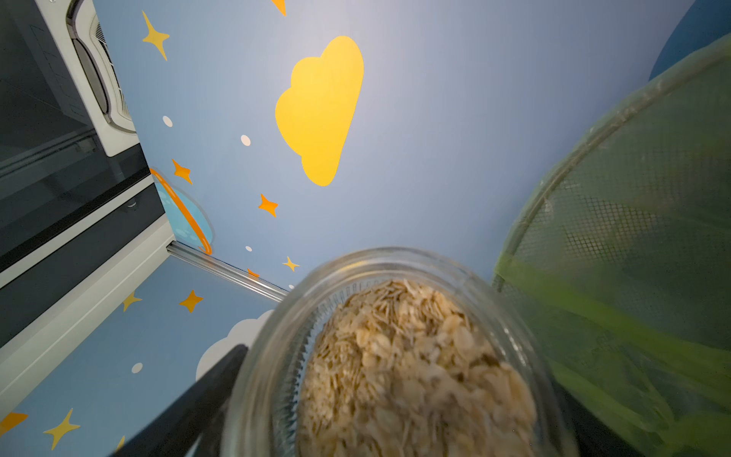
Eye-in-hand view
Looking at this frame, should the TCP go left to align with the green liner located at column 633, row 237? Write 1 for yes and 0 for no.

0

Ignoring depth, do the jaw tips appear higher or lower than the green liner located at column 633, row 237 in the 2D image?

lower

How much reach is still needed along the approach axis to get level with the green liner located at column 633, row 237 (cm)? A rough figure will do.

11 centimetres

